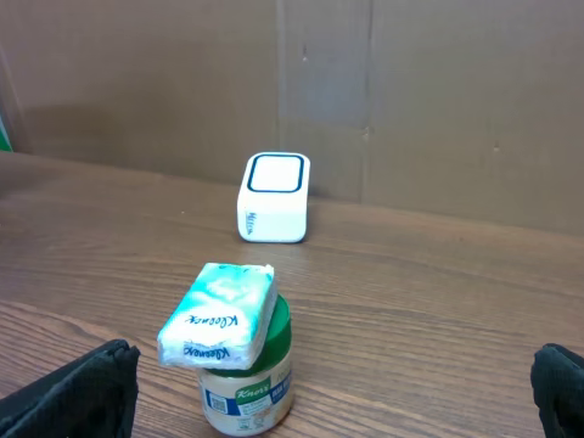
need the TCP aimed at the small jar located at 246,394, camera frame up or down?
down
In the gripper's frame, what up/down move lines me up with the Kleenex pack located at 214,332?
7.3 cm down
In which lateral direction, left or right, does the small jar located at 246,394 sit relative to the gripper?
left
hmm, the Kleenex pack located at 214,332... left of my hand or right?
left
